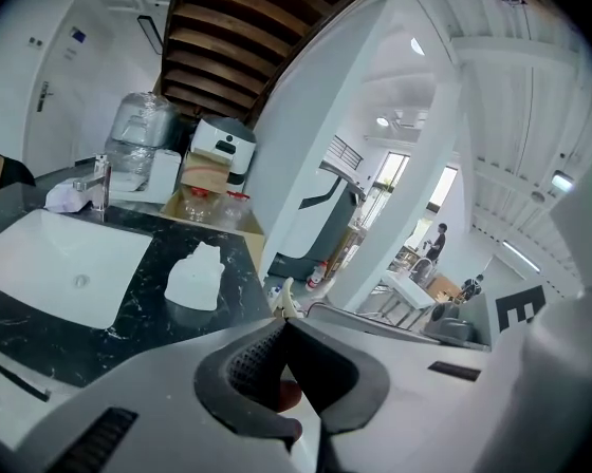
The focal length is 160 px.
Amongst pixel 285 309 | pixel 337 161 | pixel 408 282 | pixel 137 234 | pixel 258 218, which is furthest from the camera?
pixel 337 161

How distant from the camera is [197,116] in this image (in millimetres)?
1585

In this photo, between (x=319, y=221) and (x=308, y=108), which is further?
(x=319, y=221)

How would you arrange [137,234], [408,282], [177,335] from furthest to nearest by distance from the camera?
1. [408,282]
2. [137,234]
3. [177,335]

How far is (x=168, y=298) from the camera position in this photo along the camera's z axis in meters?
0.226

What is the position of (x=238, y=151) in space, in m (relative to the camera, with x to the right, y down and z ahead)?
(-0.463, -0.705, 1.179)

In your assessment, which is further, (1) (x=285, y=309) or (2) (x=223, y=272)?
(1) (x=285, y=309)

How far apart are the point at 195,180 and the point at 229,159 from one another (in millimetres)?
316

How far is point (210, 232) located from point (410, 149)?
785.5 centimetres

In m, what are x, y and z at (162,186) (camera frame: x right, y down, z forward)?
(-0.860, -0.335, 0.820)

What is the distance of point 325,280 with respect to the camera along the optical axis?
1.797 meters

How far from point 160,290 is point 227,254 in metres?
0.224

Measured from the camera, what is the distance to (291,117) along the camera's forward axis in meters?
1.038

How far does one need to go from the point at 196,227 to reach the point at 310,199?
87.5 cm

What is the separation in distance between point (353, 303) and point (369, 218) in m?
5.829

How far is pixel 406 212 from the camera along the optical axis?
110.4cm

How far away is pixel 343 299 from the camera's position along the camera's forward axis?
1400mm

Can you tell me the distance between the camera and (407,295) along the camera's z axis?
4.107 ft

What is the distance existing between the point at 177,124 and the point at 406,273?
273.4cm

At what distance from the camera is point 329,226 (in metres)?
1.376

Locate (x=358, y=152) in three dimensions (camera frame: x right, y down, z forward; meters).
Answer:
(2.948, -3.900, 6.780)

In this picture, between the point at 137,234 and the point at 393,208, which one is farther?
the point at 393,208

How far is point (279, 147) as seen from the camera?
1070 mm
